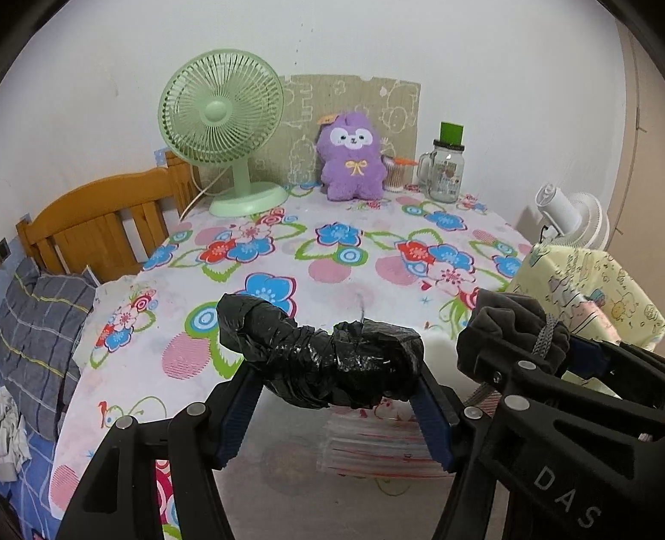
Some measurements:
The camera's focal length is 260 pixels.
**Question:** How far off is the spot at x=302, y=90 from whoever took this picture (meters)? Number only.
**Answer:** 0.512

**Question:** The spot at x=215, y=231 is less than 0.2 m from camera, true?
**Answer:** no

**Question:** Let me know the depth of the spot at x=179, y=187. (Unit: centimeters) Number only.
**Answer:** 56.1

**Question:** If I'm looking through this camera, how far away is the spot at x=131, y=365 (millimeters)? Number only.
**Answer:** 202

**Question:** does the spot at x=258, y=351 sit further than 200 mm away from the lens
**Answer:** no

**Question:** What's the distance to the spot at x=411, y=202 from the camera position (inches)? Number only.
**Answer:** 21.3

